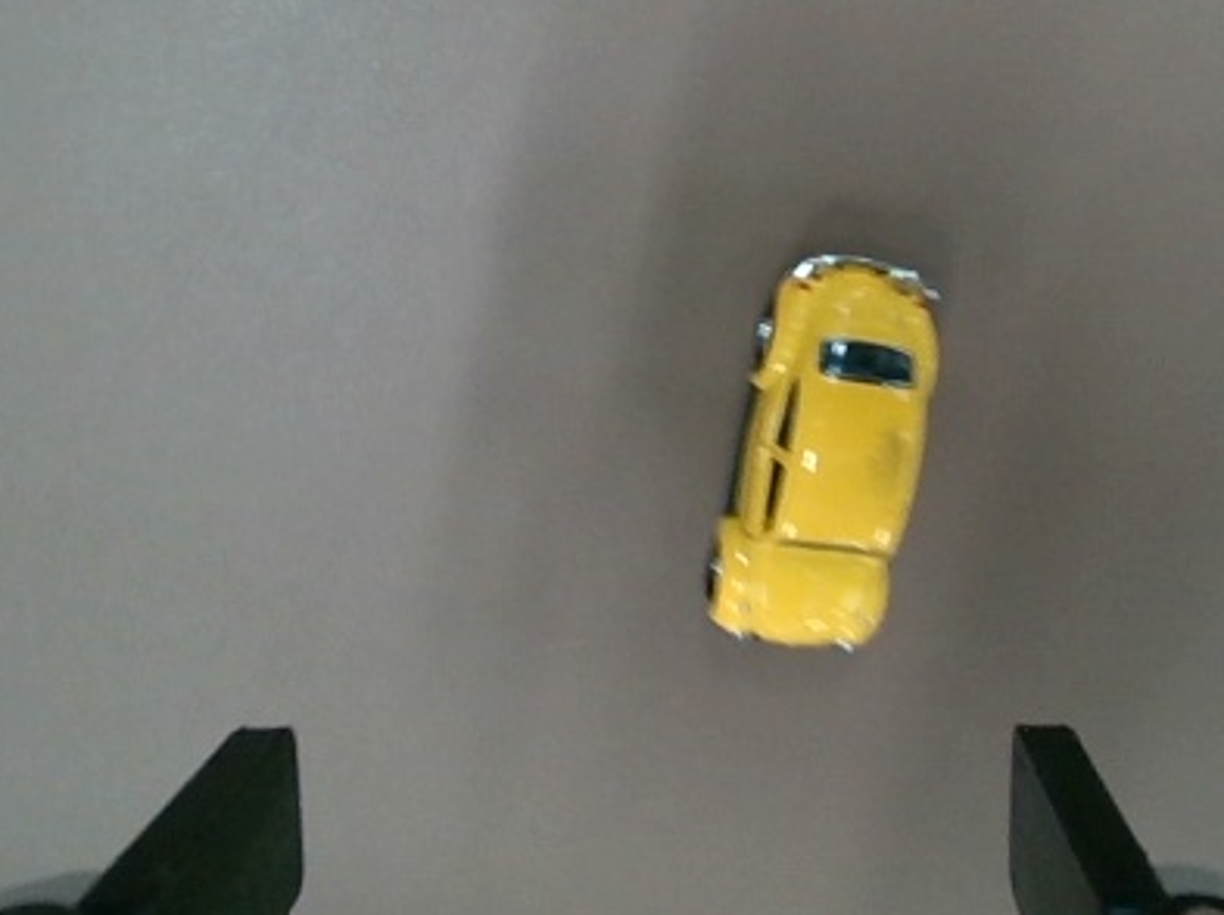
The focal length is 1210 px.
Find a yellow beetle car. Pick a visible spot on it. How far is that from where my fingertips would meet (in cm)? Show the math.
Where the fingertips would meet: pixel (659, 752), depth ≈ 16.4 cm
Yellow beetle car: pixel (845, 347), depth ≈ 29.3 cm
Forward = object depth − fingertip depth = 29.3 − 16.4 = 12.9 cm
Right of the fingertips ≈ 3.7 cm
Down from the fingertips ≈ -5.0 cm
Straight-line distance = √(forward² + right² + down²) = √(12.9² + 3.7² + (-5.0)²) = 14.3 cm
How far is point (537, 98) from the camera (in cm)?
30.6
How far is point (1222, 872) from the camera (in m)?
0.391
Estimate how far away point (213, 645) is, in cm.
31.7
